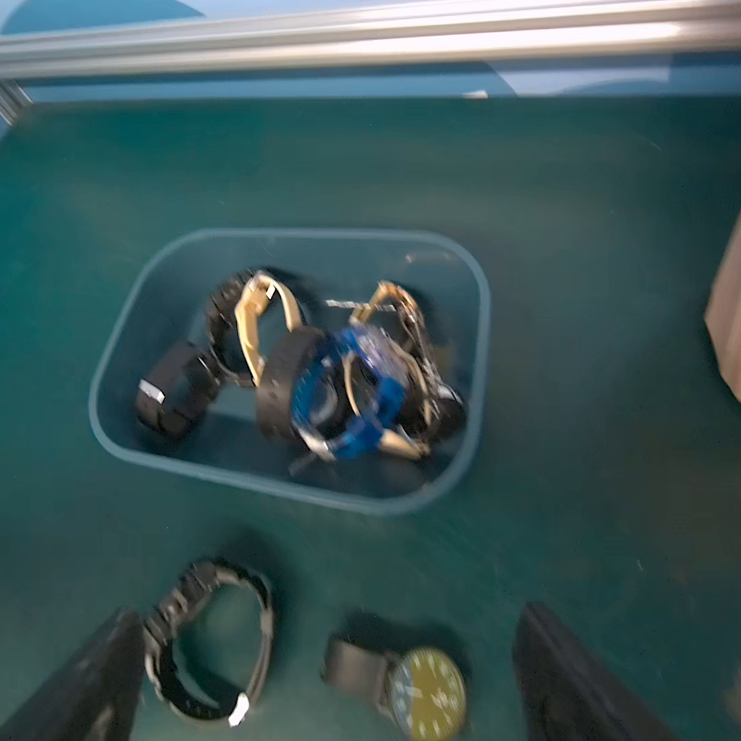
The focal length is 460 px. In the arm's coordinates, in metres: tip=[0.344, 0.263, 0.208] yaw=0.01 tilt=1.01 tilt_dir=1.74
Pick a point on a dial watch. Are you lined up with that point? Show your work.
Dial watch: pixel (429, 692)
Going straight down, the gripper lands at: (398, 658)
Offset right in the image ≈ 0.014 m
Offset up in the image ≈ -0.014 m
Image right, in the arm's axes = (cos(yaw), sin(yaw)) = (cos(0.01), sin(0.01)) = (1.000, 0.010)
Image up, in the arm's axes = (-sin(yaw), cos(yaw)) = (-0.010, 1.000)
Move = offset right × image right + offset up × image up = 0.014 × (1.000, 0.010) + (-0.014) × (-0.010, 1.000) = (0.014, -0.014) m
Goal = tip + move = (0.344, 0.263) + (0.014, -0.014) = (0.358, 0.249) m
Length of the move = √(0.014² + (-0.014)²) = 0.01980 m
Lined up (within 0.02 m)? 0.01980 < 0.02, so yes
